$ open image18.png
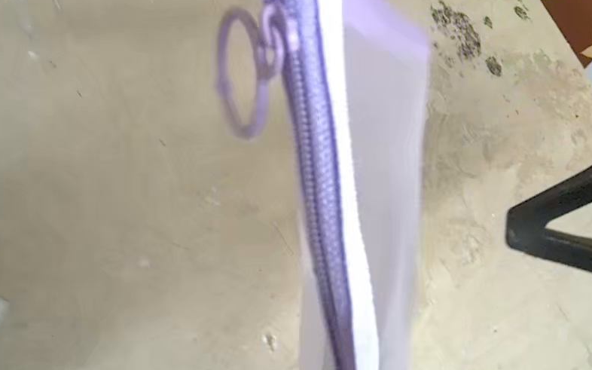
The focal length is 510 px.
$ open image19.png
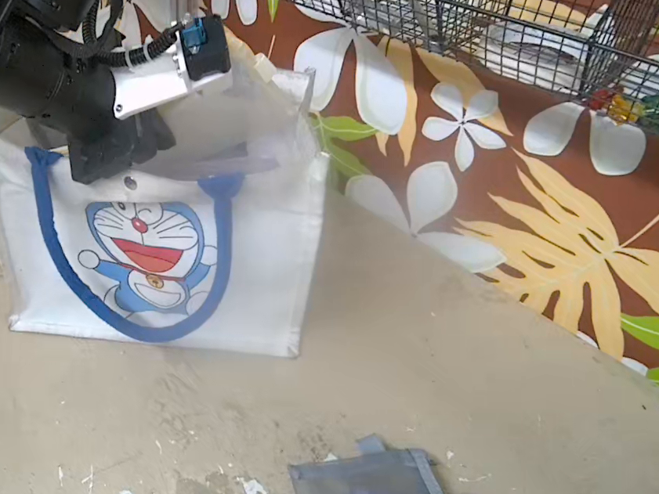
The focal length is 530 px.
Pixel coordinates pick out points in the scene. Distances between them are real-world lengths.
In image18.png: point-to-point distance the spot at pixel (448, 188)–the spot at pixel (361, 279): 0.28 metres.
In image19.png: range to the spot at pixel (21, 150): 0.37 metres.
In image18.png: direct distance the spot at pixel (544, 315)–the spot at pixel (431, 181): 0.12 metres.
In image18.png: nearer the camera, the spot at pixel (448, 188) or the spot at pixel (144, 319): The spot at pixel (144, 319).
